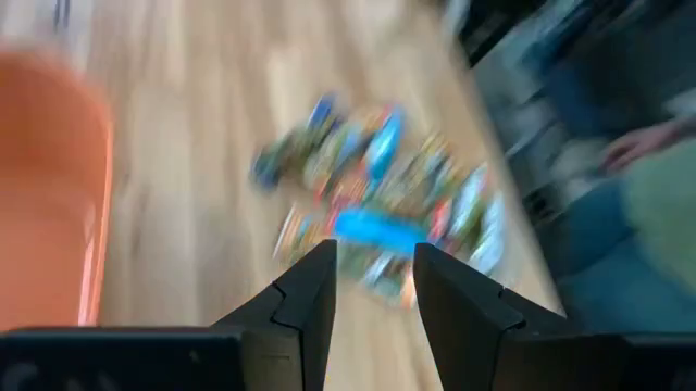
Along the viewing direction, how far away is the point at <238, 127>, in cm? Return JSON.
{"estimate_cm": 33.5}
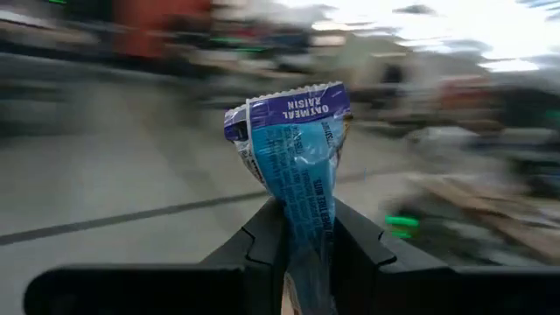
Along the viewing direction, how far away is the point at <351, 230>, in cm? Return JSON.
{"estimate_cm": 7.5}
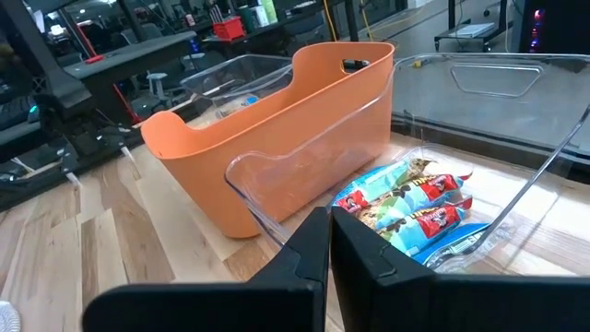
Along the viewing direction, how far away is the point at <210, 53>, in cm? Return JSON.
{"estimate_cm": 250.2}
